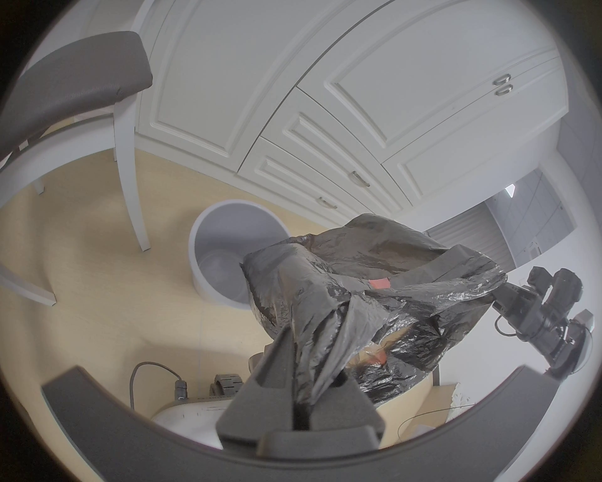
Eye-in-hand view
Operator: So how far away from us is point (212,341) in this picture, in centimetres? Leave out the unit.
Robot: 37.1
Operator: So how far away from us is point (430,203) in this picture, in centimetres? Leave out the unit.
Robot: 76.6
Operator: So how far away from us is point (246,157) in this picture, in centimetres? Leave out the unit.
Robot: 50.6
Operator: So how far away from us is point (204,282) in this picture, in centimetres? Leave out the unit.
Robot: 22.8
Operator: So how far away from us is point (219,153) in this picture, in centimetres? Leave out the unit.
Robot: 48.0
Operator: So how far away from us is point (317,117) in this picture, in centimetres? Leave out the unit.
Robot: 39.7
